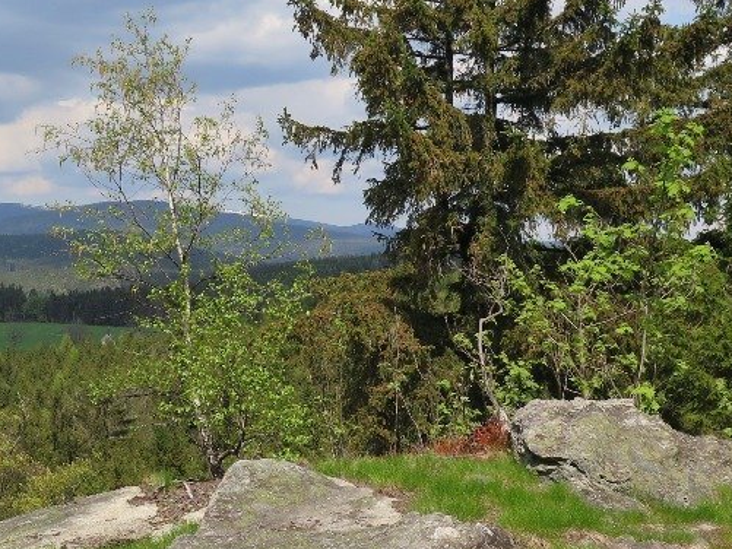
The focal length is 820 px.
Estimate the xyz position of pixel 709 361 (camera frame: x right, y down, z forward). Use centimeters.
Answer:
(657, 169, 1748)

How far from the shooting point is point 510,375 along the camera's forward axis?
18.5 m

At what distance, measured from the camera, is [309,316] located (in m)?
25.3

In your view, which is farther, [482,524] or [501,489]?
[501,489]

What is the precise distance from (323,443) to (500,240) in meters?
15.3

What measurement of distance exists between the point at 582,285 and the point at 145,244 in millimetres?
11231

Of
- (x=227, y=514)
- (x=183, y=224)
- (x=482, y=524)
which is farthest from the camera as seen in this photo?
(x=183, y=224)

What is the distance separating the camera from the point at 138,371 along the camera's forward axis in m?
21.1

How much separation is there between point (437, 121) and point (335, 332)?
735 cm

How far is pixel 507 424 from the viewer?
51.2 feet

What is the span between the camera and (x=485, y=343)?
75.3 ft

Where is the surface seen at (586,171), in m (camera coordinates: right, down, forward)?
(5.98, -2.88, 24.25)

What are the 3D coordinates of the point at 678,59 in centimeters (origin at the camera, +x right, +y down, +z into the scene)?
(828, -585, 2397)

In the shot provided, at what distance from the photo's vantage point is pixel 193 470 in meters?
34.5

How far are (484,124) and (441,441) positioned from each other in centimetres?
986

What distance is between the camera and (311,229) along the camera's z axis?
2501 centimetres

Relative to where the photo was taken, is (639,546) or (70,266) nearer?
(639,546)

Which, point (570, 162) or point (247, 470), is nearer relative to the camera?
point (247, 470)

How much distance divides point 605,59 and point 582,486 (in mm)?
13333

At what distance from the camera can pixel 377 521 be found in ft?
36.2

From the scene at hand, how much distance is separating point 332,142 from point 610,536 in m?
15.1

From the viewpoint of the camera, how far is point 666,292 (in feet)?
57.6

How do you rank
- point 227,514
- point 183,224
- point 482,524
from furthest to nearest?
1. point 183,224
2. point 227,514
3. point 482,524
